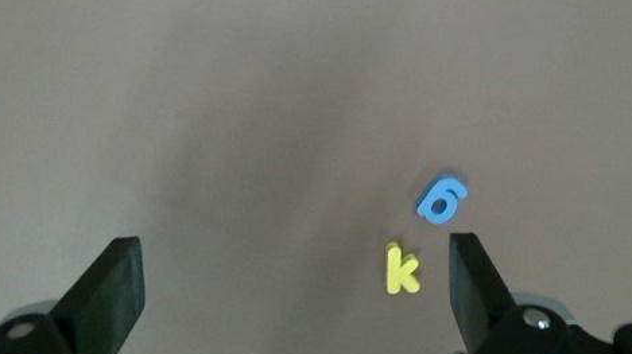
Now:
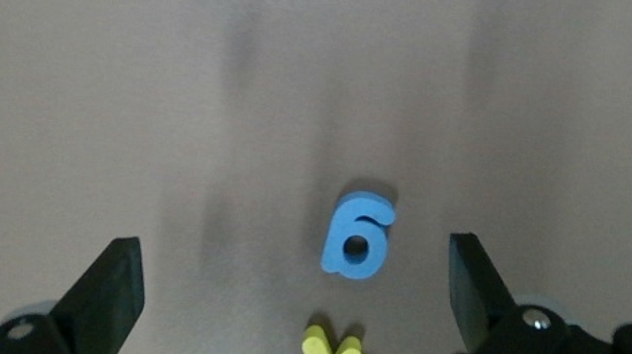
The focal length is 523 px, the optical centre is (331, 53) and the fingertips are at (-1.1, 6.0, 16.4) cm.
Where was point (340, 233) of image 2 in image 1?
[433, 196]
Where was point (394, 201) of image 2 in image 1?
[468, 185]
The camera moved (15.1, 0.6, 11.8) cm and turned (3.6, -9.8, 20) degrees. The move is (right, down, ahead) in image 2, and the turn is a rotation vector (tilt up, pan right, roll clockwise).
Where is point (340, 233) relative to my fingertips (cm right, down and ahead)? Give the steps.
In image 1: (433, 196)
Lens distortion: small
Corrected for the turn = (433, 196) rotated by (-3.6, 9.8, -20) degrees = (584, 177)
Disparity in x = 584 - 340 = 244 px
Pixels from centre = 584 - 331 = 253 px
Depth = (focal length * move right - pixels from centre * move ahead) / disparity = (523 * 15.1 - 253 * 11.8) / 244 = (7897.3 - 2985.4) / 244 = 4911.9 / 244 = 20.1 cm
Right of the camera = (x - centre x) * depth / focal length = (340 - 331) * 20.1 / 523 = 0.3 cm
Down from the camera = (y - centre y) * depth / focal length = (233 - 53) * 20.1 / 523 = 6.9 cm
From the fingertips = (right, down, depth) - fingertips = (0.3, 6.9, 20.1) - (-1.1, 6.0, 16.4) = (1.4, 0.9, 3.7) cm
Between the fingers? no
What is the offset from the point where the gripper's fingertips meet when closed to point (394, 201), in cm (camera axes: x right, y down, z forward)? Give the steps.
In image 1: (468, 185)
Lens distortion: small
Corrected for the turn = (468, 185) rotated by (-3.6, 9.8, -20) degrees = (618, 154)
Disparity in x = 618 - 394 = 224 px
Pixels from centre = 618 - 331 = 287 px
Depth = (focal length * move right - pixels from centre * move ahead) / disparity = (523 * 15.1 - 287 * 11.8) / 224 = (7897.3 - 3386.6) / 224 = 4510.7 / 224 = 20.1 cm
Right of the camera = (x - centre x) * depth / focal length = (394 - 331) * 20.1 / 523 = 2.4 cm
Down from the camera = (y - centre y) * depth / focal length = (201 - 53) * 20.1 / 523 = 5.7 cm
From the fingertips = (right, down, depth) - fingertips = (2.4, 5.7, 20.1) - (-1.1, 6.0, 16.4) = (3.5, -0.3, 3.7) cm
Between the fingers? no
